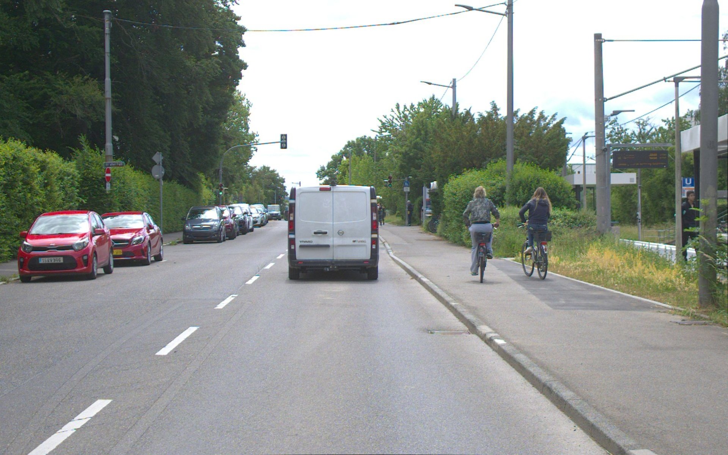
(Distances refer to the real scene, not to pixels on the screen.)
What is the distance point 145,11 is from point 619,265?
4659 cm

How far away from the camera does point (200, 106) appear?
71263 millimetres

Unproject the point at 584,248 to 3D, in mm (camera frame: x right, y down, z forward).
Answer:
(5755, 652, 33551)

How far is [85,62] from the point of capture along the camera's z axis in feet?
210

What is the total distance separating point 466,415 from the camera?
982cm

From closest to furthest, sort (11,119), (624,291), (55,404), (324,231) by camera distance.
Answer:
(55,404)
(624,291)
(324,231)
(11,119)

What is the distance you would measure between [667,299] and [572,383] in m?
9.64

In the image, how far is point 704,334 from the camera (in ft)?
50.4

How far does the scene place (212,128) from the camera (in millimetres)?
79509

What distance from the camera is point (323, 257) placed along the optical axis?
2556 centimetres

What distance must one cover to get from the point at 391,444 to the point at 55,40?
57.1 meters

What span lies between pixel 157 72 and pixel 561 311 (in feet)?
187

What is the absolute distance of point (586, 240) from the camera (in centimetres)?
3737

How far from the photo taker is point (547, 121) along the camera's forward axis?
58353 millimetres

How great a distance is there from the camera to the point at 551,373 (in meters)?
11.6

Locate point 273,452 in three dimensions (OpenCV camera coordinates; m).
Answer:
(-0.57, 1.46, 8.30)

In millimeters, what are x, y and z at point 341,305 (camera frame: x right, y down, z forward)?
(-316, 1291, 20449)

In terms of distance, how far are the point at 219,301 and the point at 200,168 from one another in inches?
2307

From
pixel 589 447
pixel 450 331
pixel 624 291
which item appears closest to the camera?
pixel 589 447

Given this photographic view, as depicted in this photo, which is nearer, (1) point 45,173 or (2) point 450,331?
(2) point 450,331

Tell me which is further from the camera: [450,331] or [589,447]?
[450,331]

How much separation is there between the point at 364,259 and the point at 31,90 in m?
37.0

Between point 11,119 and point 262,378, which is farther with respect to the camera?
point 11,119
